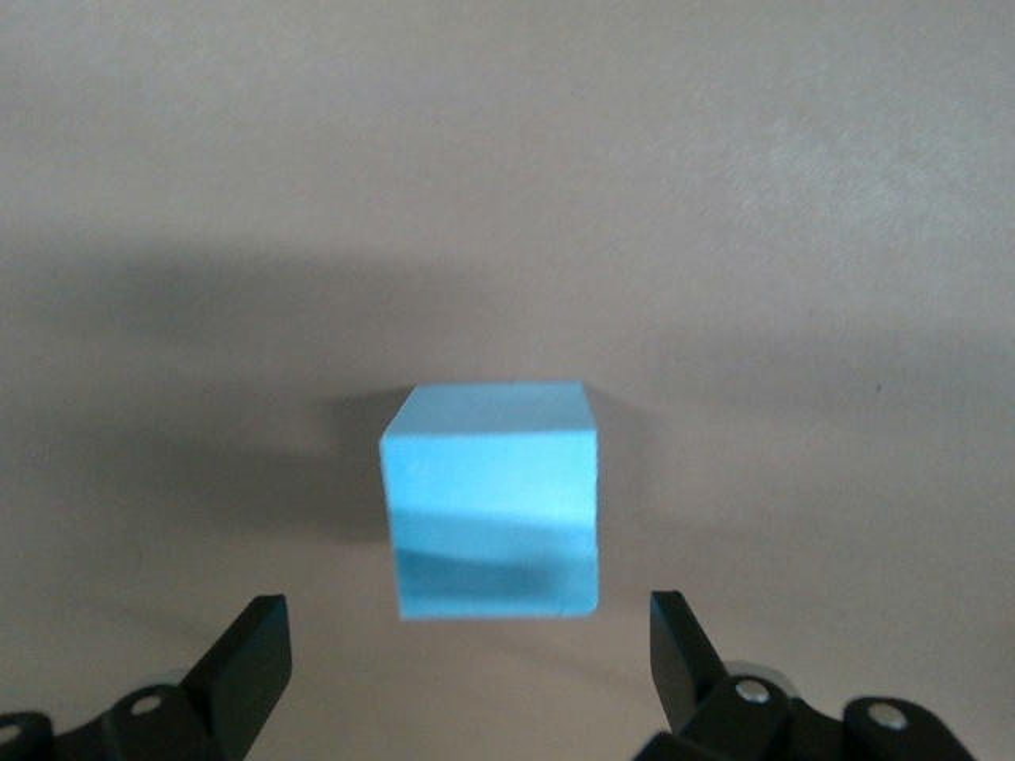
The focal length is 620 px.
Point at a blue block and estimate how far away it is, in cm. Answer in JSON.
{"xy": [494, 500], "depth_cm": 17.3}
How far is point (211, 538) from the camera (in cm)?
24.6
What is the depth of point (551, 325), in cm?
22.2
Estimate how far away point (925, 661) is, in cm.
25.1
